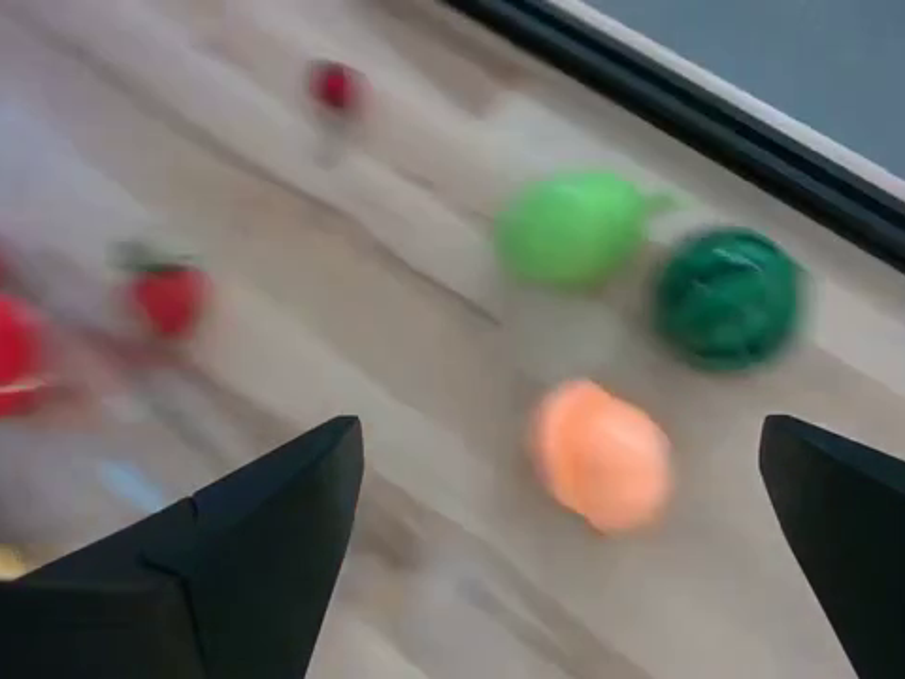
> After mirroring the image top-to-bottom, is the peach-coloured ball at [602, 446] on the left or right side?
right
> Which side of the photo, top or bottom, should a crop start from so that the green fruit at [726, 293] disappears before the peach-coloured ball?
top
